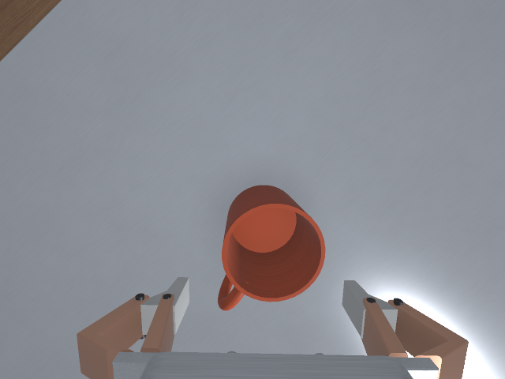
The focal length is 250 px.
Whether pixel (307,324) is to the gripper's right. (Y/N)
Y
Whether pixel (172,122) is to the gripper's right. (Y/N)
N
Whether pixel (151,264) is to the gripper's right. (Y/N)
N
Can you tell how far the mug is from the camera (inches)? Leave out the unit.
10
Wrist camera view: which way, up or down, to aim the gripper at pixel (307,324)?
down
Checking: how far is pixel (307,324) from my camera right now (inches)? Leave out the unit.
11
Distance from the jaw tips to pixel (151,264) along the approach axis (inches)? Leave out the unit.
4
